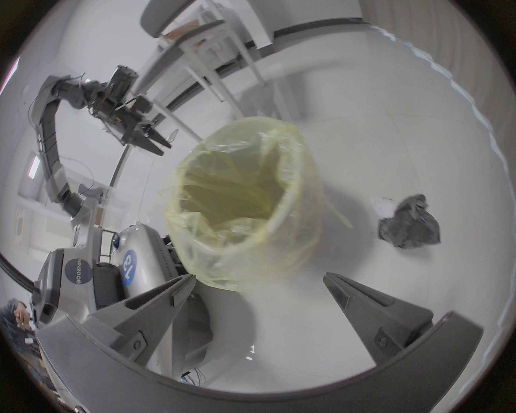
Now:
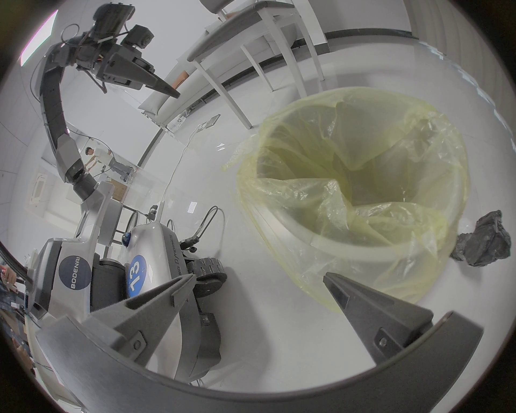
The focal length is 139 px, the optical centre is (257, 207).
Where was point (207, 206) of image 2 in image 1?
hidden
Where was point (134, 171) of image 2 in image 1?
[107, 192]
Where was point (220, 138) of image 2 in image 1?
[179, 153]
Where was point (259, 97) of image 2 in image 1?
[210, 109]
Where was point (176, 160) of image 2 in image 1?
[144, 178]
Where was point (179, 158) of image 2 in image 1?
[146, 176]
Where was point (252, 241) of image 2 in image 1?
hidden
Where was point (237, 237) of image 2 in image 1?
hidden
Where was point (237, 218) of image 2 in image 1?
hidden
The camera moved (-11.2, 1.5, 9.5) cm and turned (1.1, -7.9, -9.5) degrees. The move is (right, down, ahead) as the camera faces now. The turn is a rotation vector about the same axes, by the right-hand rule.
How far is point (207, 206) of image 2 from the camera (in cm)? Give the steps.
In image 1: hidden, so can't triangulate
Depth ≈ 58.6 cm
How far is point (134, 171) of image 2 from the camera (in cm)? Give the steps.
In image 1: (107, 192)
Lens distortion: too large to triangulate
Depth ≈ 273.4 cm
